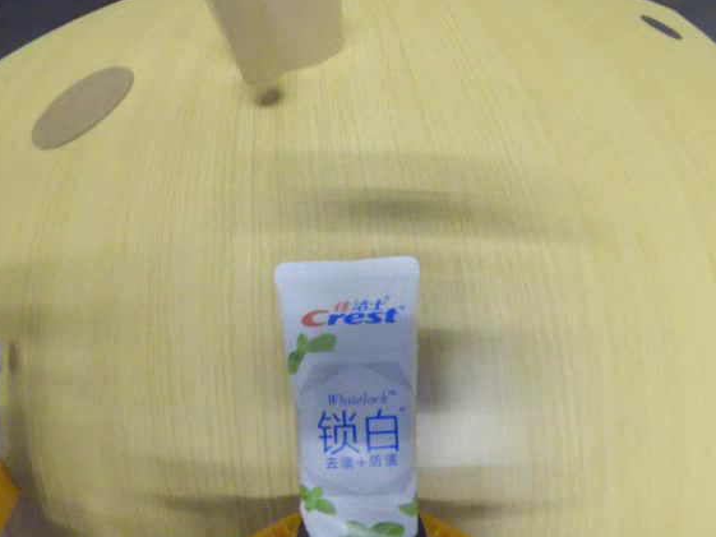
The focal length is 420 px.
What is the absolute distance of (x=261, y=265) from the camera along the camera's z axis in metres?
0.161

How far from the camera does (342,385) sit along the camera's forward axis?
10.5 centimetres

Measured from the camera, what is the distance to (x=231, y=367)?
145mm

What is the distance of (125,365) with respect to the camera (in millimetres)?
147

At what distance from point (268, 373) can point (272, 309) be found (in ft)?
0.089

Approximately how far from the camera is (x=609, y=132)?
0.194 metres

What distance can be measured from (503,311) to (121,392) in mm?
155

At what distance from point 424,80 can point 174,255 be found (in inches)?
6.27

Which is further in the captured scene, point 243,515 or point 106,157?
point 106,157

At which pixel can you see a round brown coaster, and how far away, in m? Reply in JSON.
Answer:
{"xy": [83, 106], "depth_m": 0.225}

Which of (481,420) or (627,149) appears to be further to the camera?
(627,149)

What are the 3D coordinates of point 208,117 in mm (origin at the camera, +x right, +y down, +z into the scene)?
(-75, -95, 201)

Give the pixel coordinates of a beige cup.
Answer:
[277, 3]

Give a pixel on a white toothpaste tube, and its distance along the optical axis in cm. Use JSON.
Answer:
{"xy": [351, 424], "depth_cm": 10.2}

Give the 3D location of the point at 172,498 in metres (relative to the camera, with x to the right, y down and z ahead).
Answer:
(-0.073, 0.095, 0.127)

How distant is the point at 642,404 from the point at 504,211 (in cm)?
10.9

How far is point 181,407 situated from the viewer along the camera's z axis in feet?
0.459

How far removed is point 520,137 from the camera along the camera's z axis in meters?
0.189

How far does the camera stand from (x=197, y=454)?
133mm
